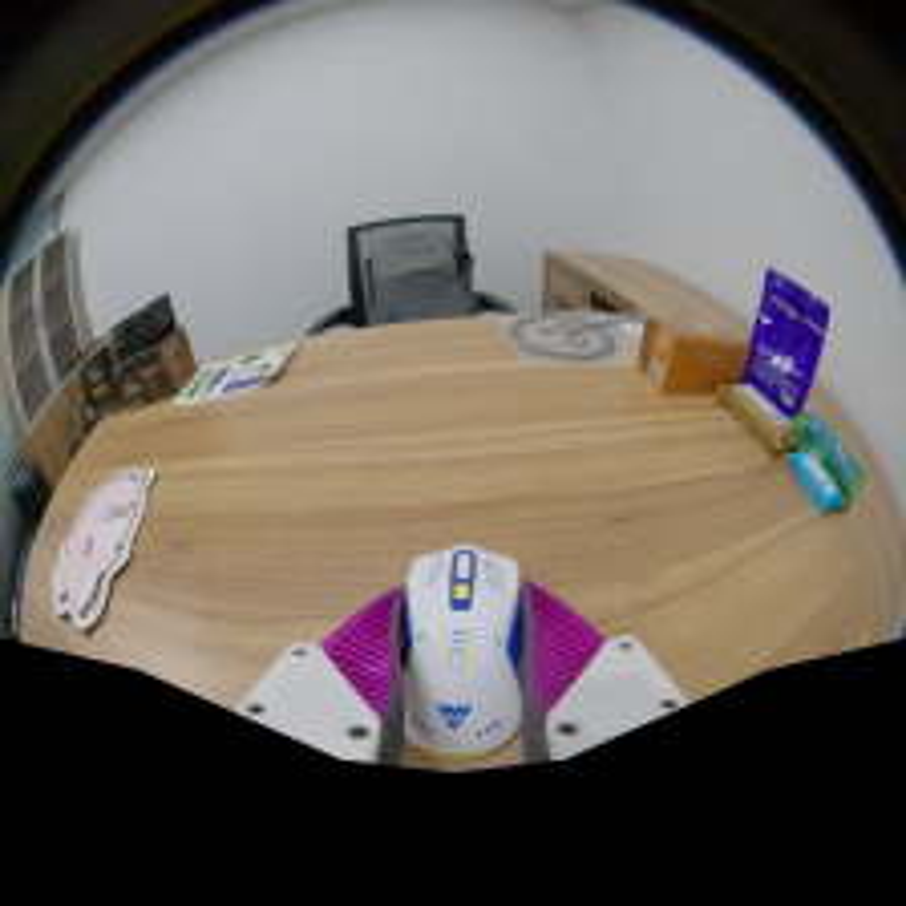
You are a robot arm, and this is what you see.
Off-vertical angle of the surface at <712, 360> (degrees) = 7
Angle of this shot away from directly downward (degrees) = 49
